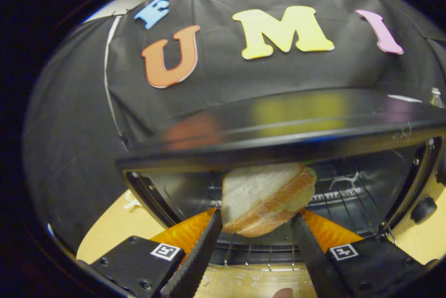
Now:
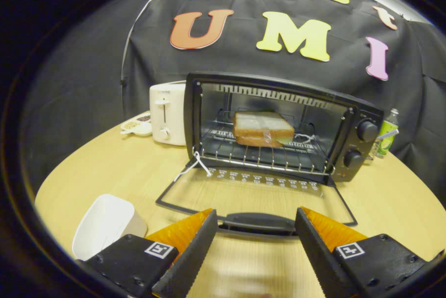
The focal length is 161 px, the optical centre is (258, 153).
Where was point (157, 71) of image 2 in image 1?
[149, 120]
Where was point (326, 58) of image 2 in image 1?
[330, 45]
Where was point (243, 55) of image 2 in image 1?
[233, 72]
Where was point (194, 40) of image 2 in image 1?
[172, 72]
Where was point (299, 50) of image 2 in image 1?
[294, 46]
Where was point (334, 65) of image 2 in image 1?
[342, 51]
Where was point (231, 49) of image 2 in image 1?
[215, 69]
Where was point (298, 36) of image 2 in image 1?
[285, 30]
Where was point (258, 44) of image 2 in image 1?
[244, 54]
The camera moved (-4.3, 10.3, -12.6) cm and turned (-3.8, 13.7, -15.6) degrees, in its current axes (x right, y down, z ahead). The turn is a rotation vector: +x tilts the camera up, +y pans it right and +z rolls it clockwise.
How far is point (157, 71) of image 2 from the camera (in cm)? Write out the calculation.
Match in image 1: (149, 120)
Lens distortion: too large to triangulate
Depth by eye ≈ 58.0 cm
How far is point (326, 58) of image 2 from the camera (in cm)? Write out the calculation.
Match in image 1: (330, 45)
Lens distortion: too large to triangulate
Depth by eye ≈ 57.6 cm
